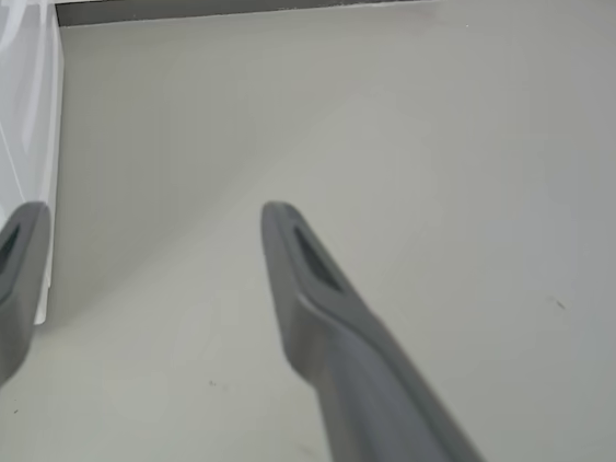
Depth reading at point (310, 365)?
4 inches
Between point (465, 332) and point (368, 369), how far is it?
22 inches
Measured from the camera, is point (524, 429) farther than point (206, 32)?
no
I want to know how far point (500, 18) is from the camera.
40 inches
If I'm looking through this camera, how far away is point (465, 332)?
25 inches
